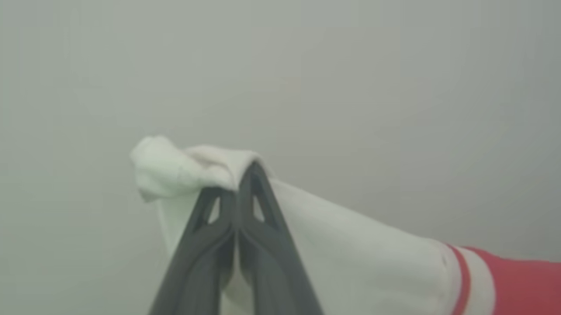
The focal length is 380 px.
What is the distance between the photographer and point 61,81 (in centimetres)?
34.7

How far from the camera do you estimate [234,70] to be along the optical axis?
0.383 m

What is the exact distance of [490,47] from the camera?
442mm

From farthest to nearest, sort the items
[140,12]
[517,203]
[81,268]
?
1. [517,203]
2. [81,268]
3. [140,12]

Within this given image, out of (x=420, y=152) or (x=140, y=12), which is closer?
(x=140, y=12)

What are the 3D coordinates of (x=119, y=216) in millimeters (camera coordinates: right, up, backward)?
(-176, -64, -404)

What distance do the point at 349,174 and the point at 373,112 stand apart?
0.076m

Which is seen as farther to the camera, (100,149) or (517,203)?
(517,203)

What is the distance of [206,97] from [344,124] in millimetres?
156

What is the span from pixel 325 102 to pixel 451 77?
15.1 cm

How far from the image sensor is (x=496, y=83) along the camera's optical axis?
0.460 meters

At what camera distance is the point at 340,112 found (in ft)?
1.394

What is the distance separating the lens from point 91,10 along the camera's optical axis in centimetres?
33.4

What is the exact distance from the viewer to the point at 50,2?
12.72 inches

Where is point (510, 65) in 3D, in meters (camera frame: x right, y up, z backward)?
(0.268, 0.108, -0.456)

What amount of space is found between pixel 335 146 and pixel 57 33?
12.09 inches

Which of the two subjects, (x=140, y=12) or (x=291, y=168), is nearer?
(x=140, y=12)

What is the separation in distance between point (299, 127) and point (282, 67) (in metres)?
0.068

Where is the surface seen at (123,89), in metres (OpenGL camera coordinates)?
(-0.156, 0.068, -0.364)

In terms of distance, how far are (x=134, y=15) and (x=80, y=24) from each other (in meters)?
0.051

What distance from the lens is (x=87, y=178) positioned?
38.3 centimetres

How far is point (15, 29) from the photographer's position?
12.72 inches

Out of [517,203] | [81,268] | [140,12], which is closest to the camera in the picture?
[140,12]
